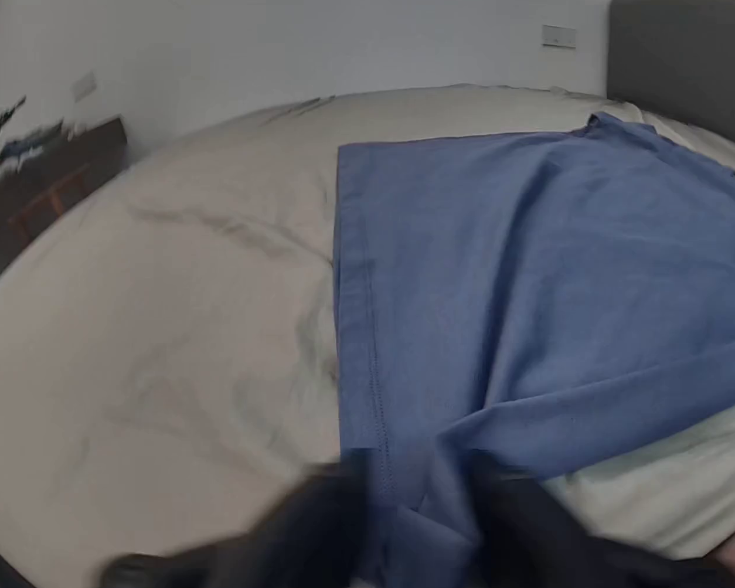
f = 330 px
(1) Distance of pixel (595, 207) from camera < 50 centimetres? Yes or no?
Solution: Yes.
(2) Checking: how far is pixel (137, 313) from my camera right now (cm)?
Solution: 23.5 centimetres.
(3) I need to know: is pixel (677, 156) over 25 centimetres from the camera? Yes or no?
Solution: Yes.
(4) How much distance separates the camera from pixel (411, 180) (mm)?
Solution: 328 millimetres.
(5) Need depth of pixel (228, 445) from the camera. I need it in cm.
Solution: 13.7 centimetres.
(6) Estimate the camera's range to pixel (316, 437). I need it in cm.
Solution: 13.6 centimetres.
